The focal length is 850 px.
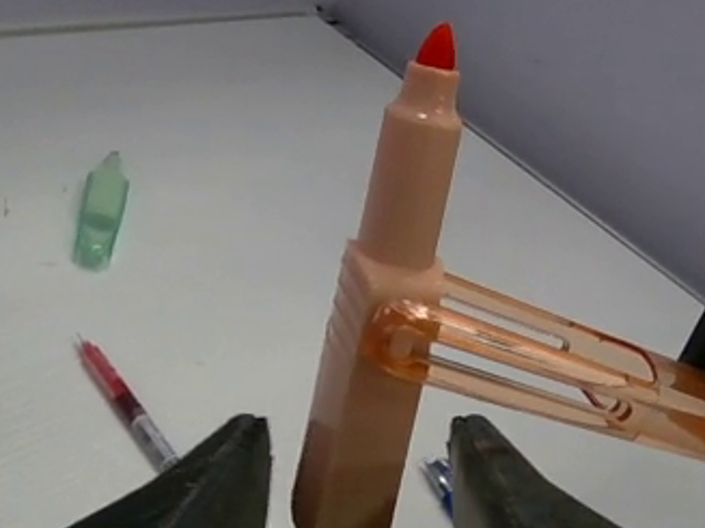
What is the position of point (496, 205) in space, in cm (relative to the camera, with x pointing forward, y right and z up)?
(71.5, 12.2, 4.8)

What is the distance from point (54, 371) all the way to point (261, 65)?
1.385ft

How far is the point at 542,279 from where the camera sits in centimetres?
64.7

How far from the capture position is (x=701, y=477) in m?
0.52

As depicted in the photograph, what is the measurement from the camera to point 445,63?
0.363 feet

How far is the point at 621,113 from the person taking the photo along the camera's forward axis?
771mm

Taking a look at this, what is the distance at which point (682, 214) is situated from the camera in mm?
754

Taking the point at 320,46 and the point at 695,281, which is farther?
the point at 320,46

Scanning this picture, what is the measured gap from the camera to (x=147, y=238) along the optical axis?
531mm

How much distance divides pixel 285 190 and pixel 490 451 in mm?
519

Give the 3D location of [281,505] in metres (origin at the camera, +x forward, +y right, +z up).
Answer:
(0.403, -0.034, -0.117)

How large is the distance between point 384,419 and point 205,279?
0.41 metres

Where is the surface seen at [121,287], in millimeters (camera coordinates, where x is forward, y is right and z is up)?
(488, -131, -14)

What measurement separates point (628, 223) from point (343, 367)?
726 mm

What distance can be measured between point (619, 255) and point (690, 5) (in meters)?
0.22

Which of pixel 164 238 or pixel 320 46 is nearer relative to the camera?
pixel 164 238

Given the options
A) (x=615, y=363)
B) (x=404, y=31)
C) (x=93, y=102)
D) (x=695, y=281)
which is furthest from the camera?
(x=404, y=31)

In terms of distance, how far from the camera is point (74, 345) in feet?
1.45

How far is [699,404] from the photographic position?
12.5 centimetres

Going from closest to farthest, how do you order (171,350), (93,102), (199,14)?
1. (171,350)
2. (93,102)
3. (199,14)

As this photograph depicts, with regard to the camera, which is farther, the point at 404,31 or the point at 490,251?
the point at 404,31

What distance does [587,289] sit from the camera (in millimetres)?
658

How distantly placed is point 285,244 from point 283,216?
0.111ft
